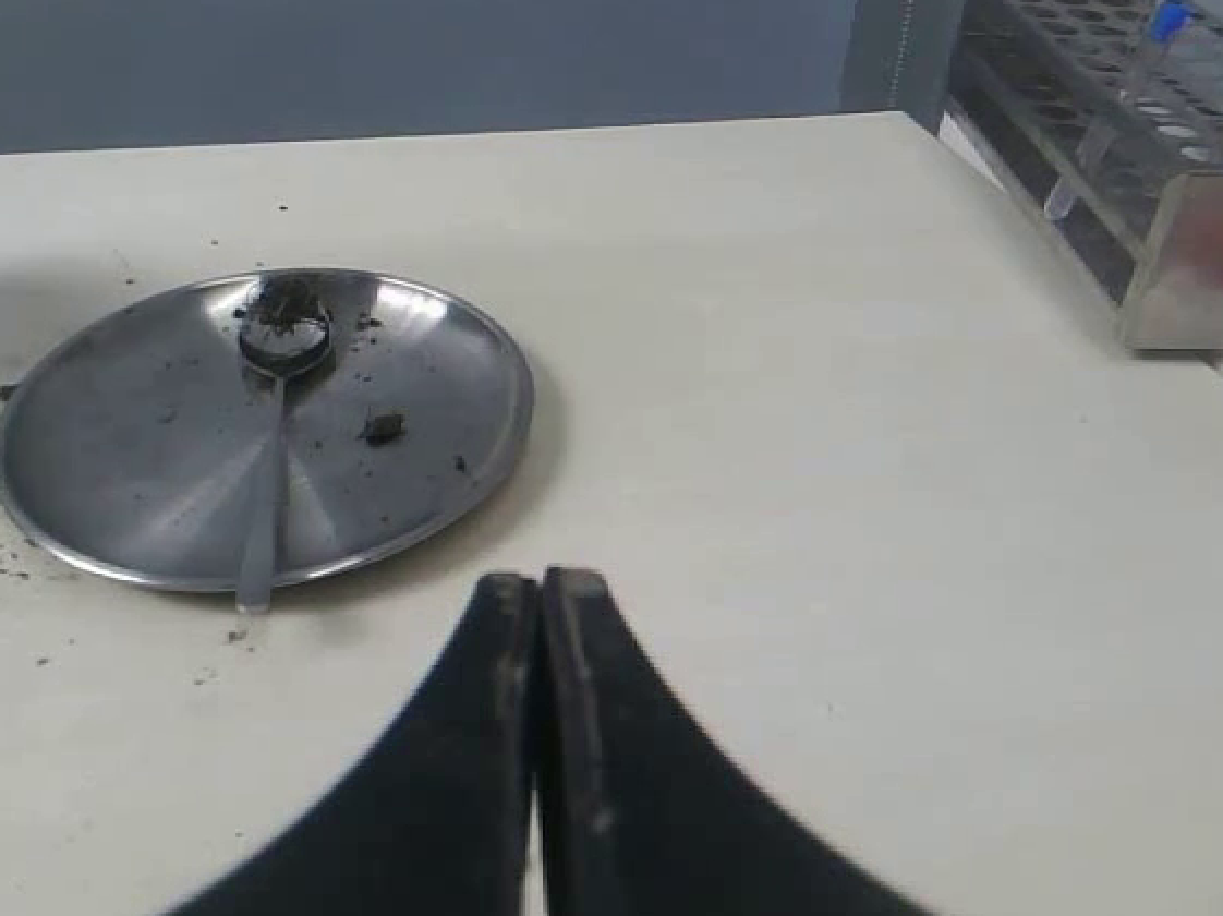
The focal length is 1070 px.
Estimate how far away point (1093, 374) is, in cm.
47.6
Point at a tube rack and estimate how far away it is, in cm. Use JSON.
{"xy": [1095, 125], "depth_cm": 51.0}
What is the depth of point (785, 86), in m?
0.989
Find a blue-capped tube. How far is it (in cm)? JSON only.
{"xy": [1160, 29], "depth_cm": 49.4}
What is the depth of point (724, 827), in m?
0.070
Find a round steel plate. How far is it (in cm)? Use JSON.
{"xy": [424, 408], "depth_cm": 44.1}
